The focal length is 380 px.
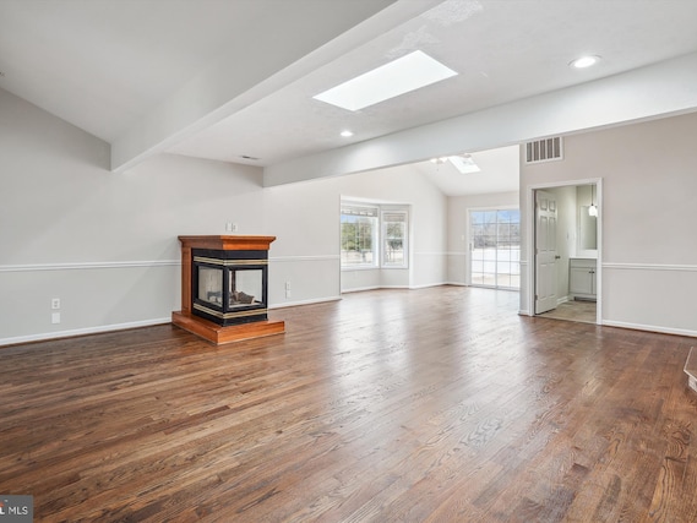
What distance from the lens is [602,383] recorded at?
309 cm

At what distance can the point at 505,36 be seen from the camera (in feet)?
7.77

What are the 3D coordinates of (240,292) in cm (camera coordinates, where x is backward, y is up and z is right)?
(-462, -37, -132)

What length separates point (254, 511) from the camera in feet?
5.29

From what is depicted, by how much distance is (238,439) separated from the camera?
220 centimetres

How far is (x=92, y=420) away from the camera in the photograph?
7.91ft

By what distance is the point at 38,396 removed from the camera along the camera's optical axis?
2784 millimetres

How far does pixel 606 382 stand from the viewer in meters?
3.12

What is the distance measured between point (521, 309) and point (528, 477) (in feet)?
15.2

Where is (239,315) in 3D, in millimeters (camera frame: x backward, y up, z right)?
(-4512, -643, -1304)

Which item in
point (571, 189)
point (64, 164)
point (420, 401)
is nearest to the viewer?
point (420, 401)

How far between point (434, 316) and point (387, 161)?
2649 millimetres

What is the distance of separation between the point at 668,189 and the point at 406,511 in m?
5.10

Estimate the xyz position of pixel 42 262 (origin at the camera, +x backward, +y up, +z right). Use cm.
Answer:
(-424, -1, -348)

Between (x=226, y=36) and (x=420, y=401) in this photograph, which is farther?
(x=420, y=401)

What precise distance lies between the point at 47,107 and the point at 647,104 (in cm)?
567

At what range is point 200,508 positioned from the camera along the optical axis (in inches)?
63.8

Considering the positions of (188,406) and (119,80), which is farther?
(119,80)

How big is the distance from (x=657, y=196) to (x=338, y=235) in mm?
4852

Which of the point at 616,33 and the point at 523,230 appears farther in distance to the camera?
the point at 523,230

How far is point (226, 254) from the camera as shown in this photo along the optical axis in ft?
14.3

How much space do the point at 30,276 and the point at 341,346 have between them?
11.7 ft

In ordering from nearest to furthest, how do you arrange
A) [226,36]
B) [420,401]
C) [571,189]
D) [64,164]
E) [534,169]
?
1. [226,36]
2. [420,401]
3. [64,164]
4. [534,169]
5. [571,189]
